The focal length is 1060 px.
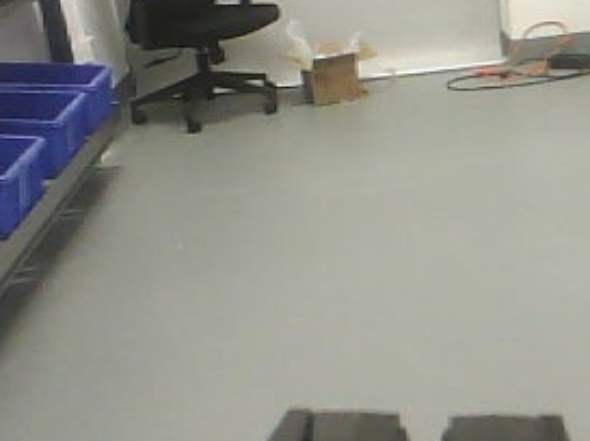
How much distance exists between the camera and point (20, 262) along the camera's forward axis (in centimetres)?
261.0

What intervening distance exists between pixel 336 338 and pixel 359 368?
0.520ft

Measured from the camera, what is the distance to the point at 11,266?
8.306ft

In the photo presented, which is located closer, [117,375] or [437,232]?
[117,375]

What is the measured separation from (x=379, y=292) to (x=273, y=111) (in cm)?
194.0

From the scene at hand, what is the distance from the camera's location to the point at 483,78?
14.535ft

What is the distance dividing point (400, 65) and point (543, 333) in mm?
2507

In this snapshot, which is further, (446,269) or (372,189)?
(372,189)

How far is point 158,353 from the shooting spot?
2331 millimetres

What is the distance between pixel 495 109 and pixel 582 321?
1817 millimetres

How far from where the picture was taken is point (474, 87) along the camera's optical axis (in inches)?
168.01

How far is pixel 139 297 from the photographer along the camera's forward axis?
104.32 inches

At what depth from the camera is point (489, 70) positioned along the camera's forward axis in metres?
4.512

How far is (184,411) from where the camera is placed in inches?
81.31

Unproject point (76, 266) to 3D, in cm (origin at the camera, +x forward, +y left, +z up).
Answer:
(291.1, 57.5, -12.4)

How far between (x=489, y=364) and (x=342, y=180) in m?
1.332

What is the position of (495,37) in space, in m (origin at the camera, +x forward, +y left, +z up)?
(4.498, -0.847, 0.773)

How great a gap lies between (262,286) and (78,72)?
114.5cm

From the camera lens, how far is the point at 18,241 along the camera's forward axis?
253.2cm

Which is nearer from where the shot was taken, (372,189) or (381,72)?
(372,189)

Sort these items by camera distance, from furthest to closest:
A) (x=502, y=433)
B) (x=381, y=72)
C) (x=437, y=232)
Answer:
1. (x=381, y=72)
2. (x=437, y=232)
3. (x=502, y=433)

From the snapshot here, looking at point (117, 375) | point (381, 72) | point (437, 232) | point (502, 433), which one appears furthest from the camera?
point (381, 72)

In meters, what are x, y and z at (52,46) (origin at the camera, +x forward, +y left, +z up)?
(3.666, 0.797, 0.576)
